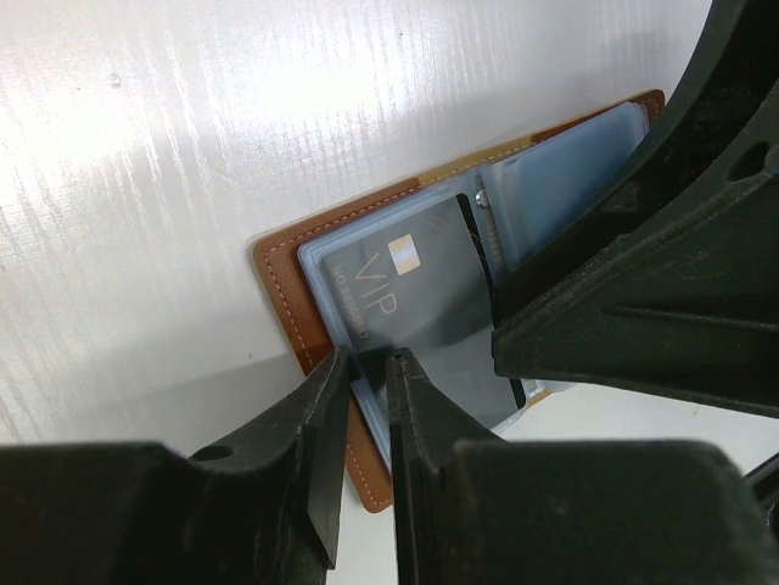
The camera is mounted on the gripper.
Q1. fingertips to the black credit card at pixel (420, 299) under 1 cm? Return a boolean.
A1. False

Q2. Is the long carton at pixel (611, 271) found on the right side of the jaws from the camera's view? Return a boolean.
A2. Not visible.

